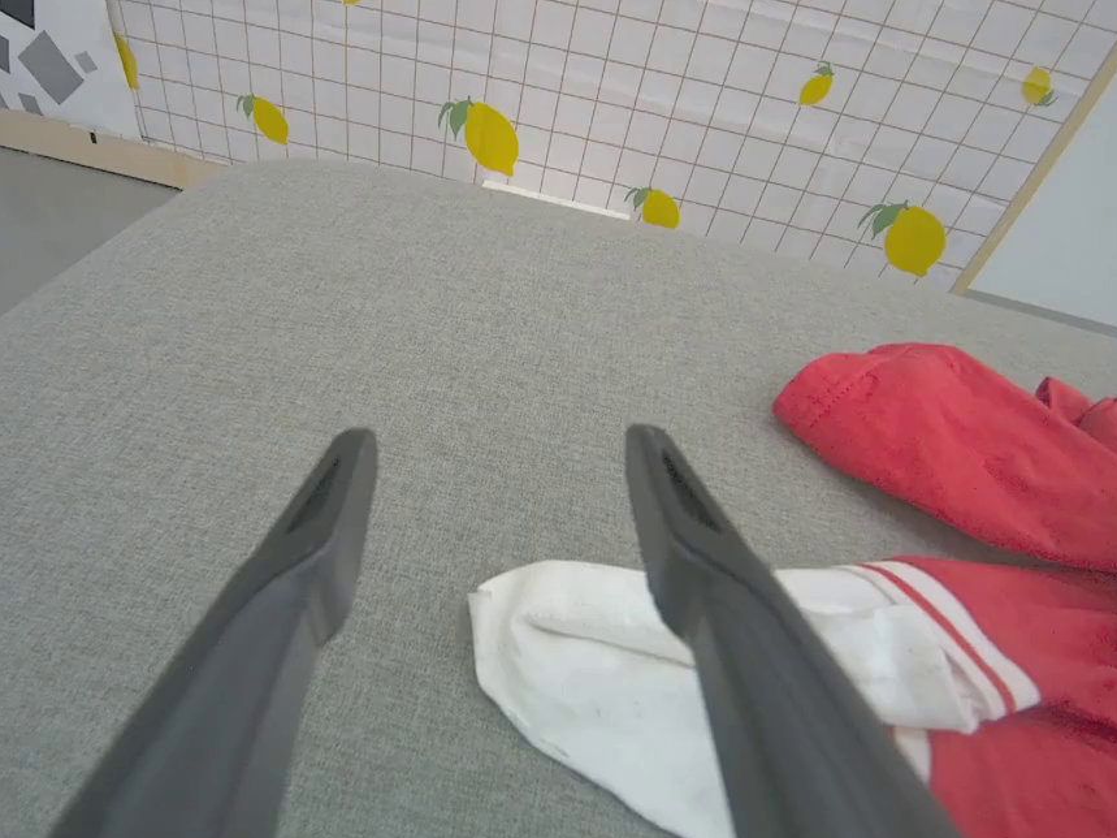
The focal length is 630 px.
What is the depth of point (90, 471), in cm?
21.5
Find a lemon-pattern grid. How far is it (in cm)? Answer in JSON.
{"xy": [685, 60], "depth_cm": 75.8}
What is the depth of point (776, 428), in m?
0.258
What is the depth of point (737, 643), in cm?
6.7
